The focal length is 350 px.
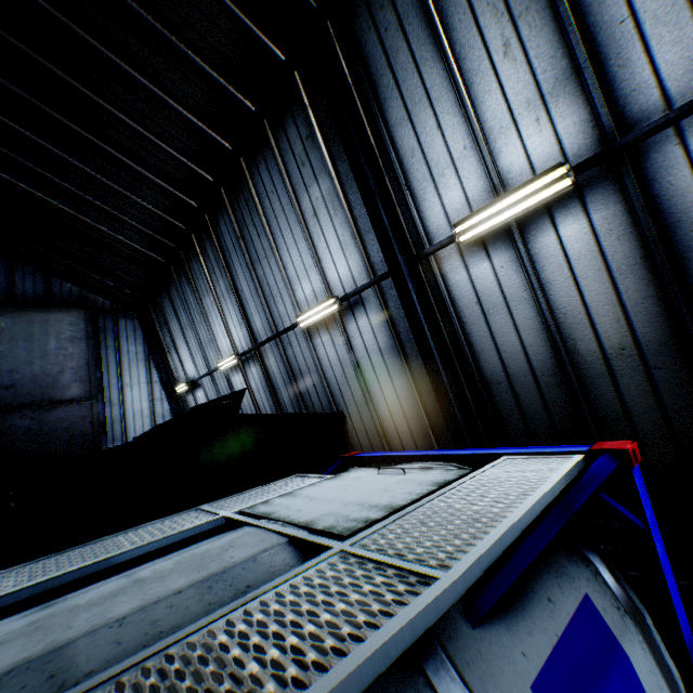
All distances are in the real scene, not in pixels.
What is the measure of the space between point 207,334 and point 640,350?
1354 cm

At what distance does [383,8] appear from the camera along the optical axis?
5875 millimetres

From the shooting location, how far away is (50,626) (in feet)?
4.61

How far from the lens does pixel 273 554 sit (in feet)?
5.77

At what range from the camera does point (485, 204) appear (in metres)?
5.54

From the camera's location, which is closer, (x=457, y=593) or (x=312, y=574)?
(x=457, y=593)

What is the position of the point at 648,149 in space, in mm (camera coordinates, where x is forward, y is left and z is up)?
(4129, -3593, 2342)

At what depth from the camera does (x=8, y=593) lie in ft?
6.09

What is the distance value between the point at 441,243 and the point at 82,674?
6.11 meters

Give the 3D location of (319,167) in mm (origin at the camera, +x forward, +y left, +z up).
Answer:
(7742, 593, 4004)

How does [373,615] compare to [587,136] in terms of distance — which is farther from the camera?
[587,136]

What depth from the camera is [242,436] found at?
3.96m

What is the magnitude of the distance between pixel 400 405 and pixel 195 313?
10.4m

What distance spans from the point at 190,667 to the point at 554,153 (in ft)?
20.2

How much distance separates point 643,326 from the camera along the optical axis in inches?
180

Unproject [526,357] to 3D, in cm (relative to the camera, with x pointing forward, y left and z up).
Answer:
(570, -296, -19)

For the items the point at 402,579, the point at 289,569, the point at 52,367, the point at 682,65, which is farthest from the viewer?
the point at 52,367

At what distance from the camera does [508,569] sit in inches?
65.4

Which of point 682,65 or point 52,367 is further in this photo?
point 52,367

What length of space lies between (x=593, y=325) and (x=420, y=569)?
16.5 feet

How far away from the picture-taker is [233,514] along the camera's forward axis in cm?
259

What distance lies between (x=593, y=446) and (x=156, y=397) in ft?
64.5

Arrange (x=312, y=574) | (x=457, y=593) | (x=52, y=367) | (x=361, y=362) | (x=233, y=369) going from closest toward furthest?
(x=457, y=593)
(x=312, y=574)
(x=361, y=362)
(x=233, y=369)
(x=52, y=367)
